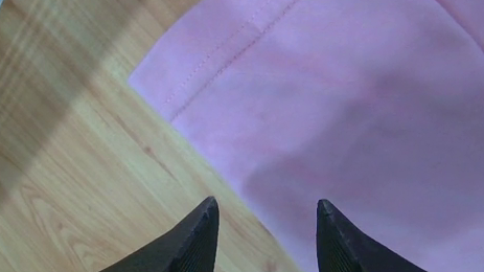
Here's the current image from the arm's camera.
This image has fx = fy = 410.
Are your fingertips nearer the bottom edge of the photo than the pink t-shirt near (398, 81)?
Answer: yes
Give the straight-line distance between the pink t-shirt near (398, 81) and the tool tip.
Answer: 2.6 inches
